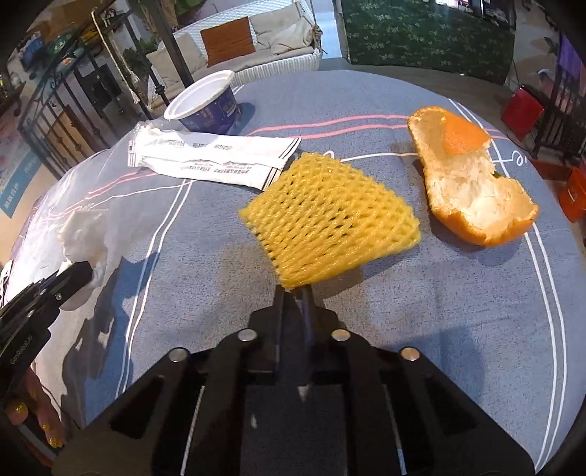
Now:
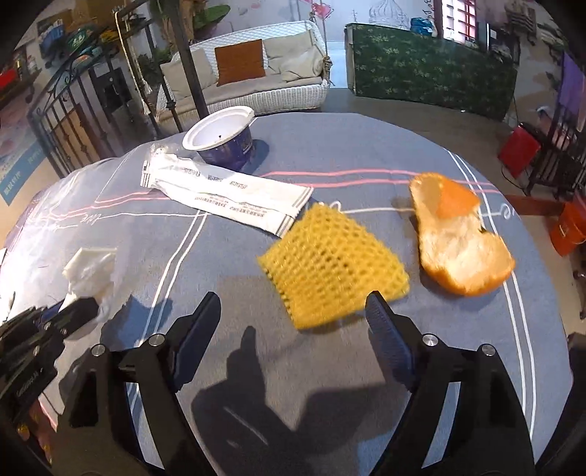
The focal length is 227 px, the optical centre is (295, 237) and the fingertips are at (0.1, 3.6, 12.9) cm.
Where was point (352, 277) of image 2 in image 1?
[350, 221]
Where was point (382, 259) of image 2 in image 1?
[385, 201]
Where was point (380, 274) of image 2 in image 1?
[384, 218]
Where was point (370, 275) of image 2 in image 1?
[371, 219]
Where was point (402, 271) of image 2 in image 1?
[410, 214]
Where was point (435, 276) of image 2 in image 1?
[449, 222]
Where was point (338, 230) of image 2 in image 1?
[330, 174]
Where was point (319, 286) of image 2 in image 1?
[311, 235]
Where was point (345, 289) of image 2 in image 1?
[343, 236]
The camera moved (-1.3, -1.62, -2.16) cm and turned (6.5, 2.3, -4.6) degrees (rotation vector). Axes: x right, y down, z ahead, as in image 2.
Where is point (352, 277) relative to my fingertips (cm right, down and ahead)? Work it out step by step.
Match in image 1: (350, 221)
Lens distortion: too large to triangulate
Depth ~ 14.4 cm
Right of the camera = (x - centre x) * depth / focal length = (352 - 295) * 14.4 / 227 = 3.6 cm
Down from the camera = (y - centre y) * depth / focal length = (277 - 237) * 14.4 / 227 = 2.5 cm
Offset = (right, down, depth) - fingertips = (3.6, 2.5, 14.4) - (0.1, 3.6, 12.9) = (3.5, -1.1, 1.5) cm
If I closed now, would that point be between the fingertips? no
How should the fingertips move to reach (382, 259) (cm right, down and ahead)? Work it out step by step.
Match in image 1: (385, 201)
Lens distortion: too large to triangulate
Depth ~ 14.9 cm
Right of the camera ~ 6.1 cm
Down from the camera ~ 1.5 cm
Offset = (right, down, depth) - fingertips = (6.1, 1.5, 14.9) - (0.1, 3.6, 12.9) = (6.0, -2.1, 2.0) cm
If I closed now, would that point be between the fingertips? no
